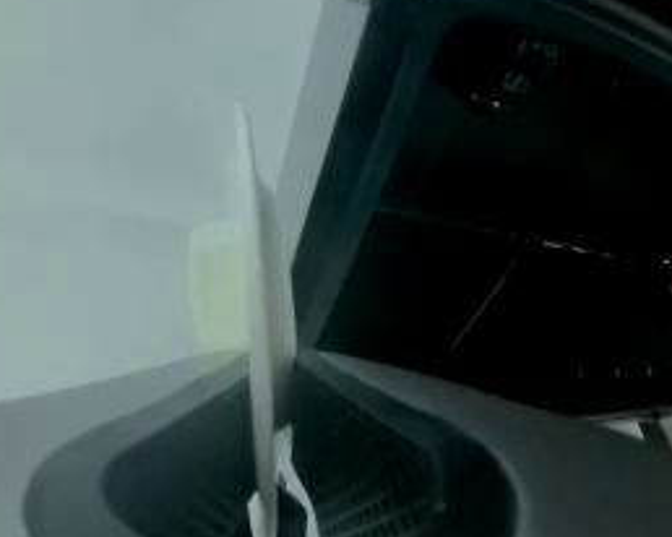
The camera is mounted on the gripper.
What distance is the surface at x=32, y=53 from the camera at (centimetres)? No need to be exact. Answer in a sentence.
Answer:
From the lens, the surface at x=32, y=53 is about 51 cm away.
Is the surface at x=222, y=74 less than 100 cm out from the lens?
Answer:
Yep.
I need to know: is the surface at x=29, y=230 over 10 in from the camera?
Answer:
Yep.
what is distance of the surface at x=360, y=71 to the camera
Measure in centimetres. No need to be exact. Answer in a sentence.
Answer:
The camera sees the surface at x=360, y=71 at a depth of 16 cm.
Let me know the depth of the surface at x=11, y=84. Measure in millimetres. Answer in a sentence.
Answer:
The estimated depth of the surface at x=11, y=84 from the camera is 543 mm.
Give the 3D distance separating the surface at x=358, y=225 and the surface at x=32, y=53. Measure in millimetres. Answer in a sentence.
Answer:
The distance of the surface at x=358, y=225 from the surface at x=32, y=53 is about 712 mm.
